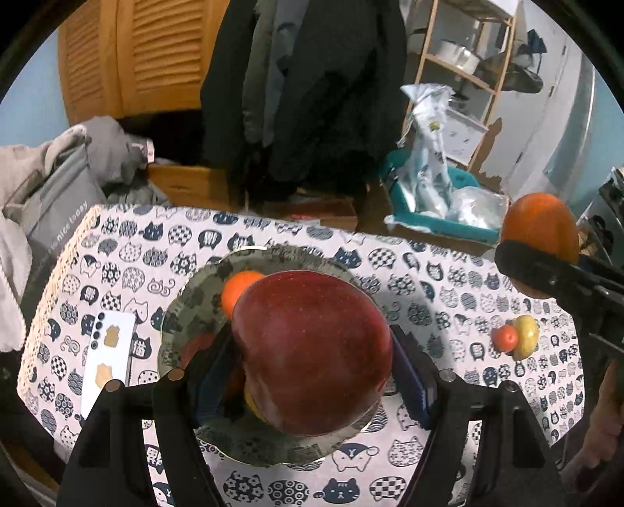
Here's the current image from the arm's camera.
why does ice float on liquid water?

Ice is less dense than liquid water because its molecules spread into an open crystal structure when it freezes.

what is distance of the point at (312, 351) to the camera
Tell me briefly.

The camera is 2.7 inches from the point at (312, 351).

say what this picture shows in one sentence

A wrist-camera view of a black gripper over a cluttered table with round fruit-like objects, a plate and a phone in a lived-in room.

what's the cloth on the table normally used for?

Covering and protecting a table

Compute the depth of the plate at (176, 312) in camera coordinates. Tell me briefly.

9.5 inches.

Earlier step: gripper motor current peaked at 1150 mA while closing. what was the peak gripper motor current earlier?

The gripper motor current peaked at 1150 mA.

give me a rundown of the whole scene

A black gripper is reaching over a table with a cat-print cloth, and a large dark red round object sits in front of it above a patterned plate. A white phone lies on the left and a few small round fruit-like items are on the right. Behind the table there are dark clothes hanging, a wooden louvered door and a teal bin with plastic bags.

